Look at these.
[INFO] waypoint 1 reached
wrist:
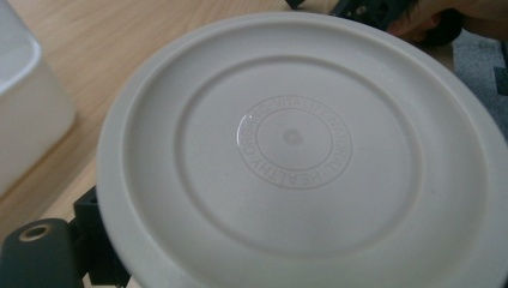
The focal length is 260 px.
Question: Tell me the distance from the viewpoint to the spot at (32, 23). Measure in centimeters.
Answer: 24.2

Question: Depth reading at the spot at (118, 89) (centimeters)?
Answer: 19.2

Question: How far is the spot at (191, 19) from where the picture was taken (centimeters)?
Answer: 24.8

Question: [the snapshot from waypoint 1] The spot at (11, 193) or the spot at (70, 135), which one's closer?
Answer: spot at (11, 193)

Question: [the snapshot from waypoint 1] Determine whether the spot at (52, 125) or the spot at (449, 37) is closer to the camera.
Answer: spot at (52, 125)

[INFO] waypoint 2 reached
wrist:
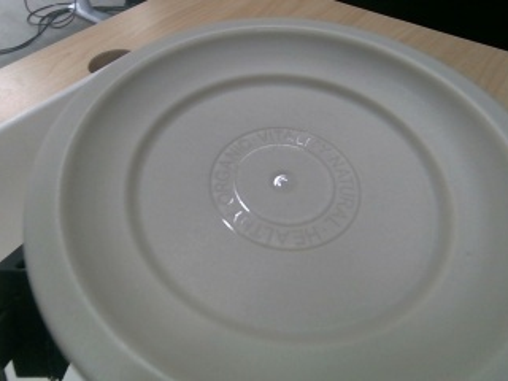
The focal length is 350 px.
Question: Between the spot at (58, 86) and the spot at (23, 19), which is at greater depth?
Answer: spot at (23, 19)

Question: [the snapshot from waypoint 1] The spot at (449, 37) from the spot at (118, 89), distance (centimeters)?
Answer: 26.0

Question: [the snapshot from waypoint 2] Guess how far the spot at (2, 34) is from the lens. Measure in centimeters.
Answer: 159.4

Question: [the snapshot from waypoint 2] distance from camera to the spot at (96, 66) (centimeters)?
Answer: 32.9

